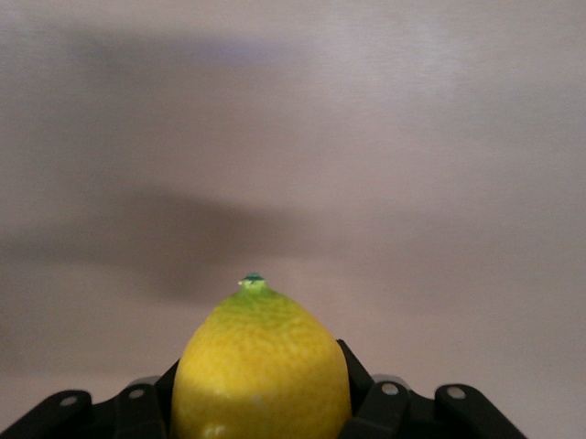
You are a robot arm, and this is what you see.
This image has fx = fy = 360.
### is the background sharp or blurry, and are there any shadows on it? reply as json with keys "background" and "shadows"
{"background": "blurry", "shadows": true}

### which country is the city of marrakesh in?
marrakesh is in morocco.

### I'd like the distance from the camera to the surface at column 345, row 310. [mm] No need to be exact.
roughly 274 millimetres

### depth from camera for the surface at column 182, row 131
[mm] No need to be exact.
roughly 213 millimetres

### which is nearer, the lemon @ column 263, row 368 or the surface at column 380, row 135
the lemon @ column 263, row 368

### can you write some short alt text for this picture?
a yellow lemon with a greenish tip sits between black gripper fingers against a plain, pale surface.

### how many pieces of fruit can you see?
just one

